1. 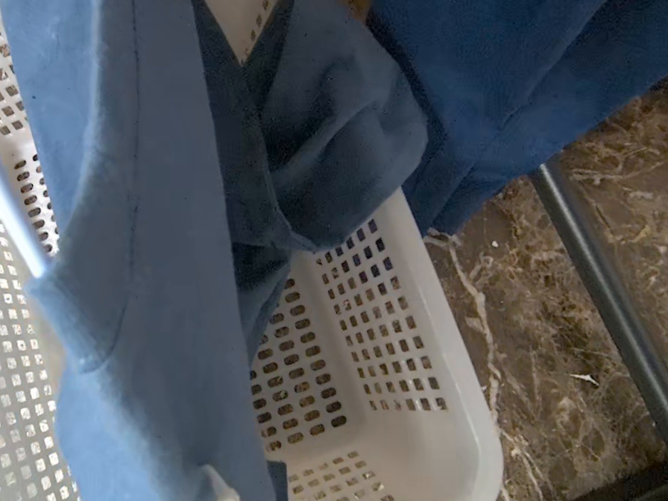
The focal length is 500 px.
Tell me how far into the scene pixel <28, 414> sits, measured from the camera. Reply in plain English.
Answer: Around 26.8 centimeters.
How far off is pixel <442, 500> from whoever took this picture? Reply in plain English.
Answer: About 25.9 centimeters from the camera.
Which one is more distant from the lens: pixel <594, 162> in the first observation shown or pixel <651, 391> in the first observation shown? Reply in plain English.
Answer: Pixel <594, 162> in the first observation shown is deeper.
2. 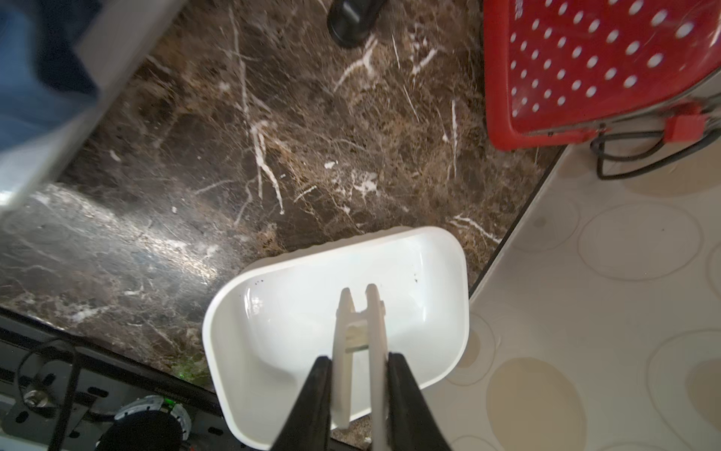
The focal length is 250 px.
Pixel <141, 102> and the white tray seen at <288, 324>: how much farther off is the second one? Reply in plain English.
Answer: Just about 6.9 centimeters.
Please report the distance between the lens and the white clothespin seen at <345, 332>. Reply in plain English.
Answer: 10.4 centimeters.
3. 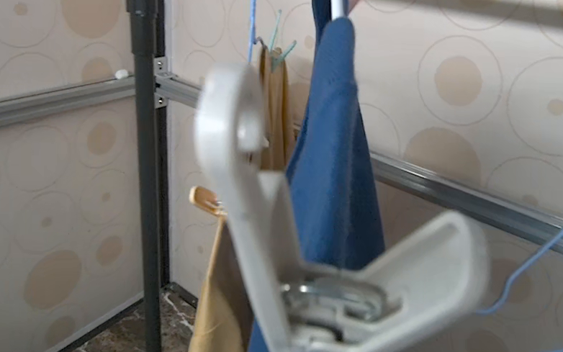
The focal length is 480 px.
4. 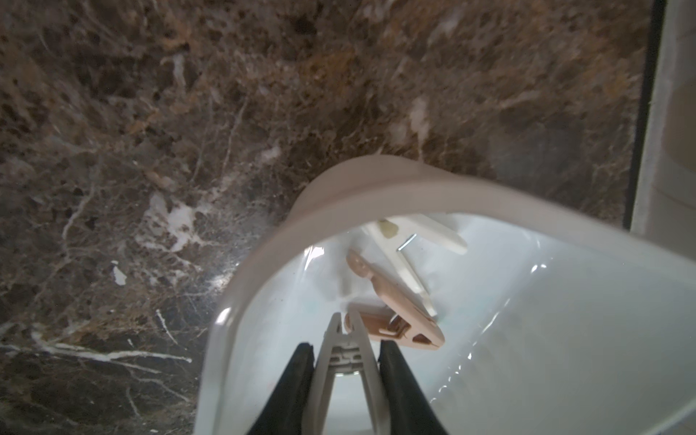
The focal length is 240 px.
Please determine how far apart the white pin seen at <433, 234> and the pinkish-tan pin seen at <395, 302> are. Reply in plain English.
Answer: It's about 4.0 centimeters.
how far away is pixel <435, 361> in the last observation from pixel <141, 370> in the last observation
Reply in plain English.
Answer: Approximately 19.7 centimeters.
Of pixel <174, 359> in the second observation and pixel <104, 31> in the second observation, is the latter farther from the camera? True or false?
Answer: false
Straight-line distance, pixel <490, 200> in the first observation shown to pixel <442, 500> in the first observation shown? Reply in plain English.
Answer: Somewhere around 21.6 centimeters.
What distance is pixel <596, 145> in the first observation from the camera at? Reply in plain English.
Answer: About 43.4 centimeters.
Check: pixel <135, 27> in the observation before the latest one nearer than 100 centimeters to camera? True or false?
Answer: true
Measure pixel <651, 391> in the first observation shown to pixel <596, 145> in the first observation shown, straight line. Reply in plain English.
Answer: I'd say 16.4 centimeters.
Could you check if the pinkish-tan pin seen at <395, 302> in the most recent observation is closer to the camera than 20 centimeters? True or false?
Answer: true
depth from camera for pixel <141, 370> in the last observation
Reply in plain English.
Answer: That's 15.9 centimeters.
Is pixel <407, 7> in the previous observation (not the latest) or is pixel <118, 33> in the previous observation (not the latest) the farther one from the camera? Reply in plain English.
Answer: Pixel <118, 33> in the previous observation (not the latest) lies farther out.
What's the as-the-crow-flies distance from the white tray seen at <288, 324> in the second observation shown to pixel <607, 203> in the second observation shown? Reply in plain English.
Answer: The distance is about 44.5 centimeters.
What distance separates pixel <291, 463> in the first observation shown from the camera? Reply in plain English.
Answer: Looks like 32.8 centimeters.
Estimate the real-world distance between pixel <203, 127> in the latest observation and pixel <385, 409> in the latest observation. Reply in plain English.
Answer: I get 11.2 centimeters.
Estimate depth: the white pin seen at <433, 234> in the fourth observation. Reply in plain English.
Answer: Depth: 10.7 centimeters.
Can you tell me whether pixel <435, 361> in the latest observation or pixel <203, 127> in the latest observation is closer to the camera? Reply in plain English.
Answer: Pixel <203, 127> in the latest observation.
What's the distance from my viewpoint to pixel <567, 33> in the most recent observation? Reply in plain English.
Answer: Maybe 9.0 centimeters.
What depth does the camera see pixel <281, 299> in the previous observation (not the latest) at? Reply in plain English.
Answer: It's 8.1 centimeters away.
